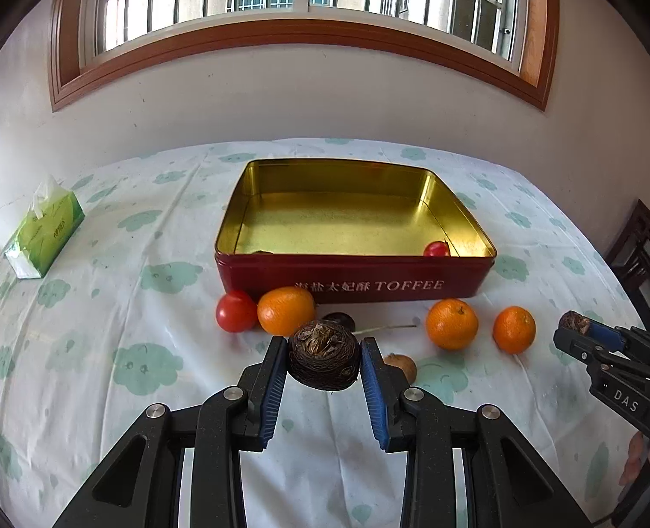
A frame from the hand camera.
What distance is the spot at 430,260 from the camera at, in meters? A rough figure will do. I'd say 0.18 m.
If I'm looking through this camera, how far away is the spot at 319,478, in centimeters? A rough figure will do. The spot at 319,478 sits about 11 cm away.
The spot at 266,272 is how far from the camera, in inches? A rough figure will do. Close to 7 in.
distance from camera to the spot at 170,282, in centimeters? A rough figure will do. The depth is 21 cm.
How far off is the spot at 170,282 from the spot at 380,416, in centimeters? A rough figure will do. Somewhere around 21 cm.
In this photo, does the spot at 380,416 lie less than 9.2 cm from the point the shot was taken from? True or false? True.
